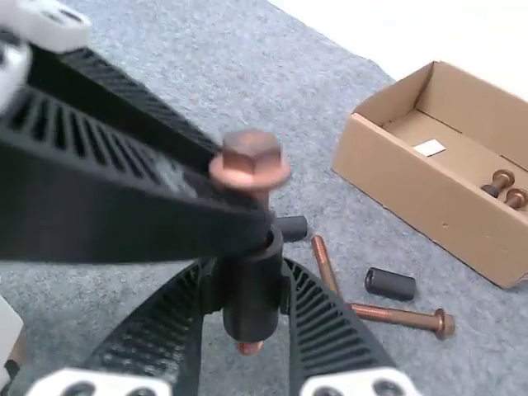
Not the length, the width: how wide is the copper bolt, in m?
0.019
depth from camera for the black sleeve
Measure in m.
0.115
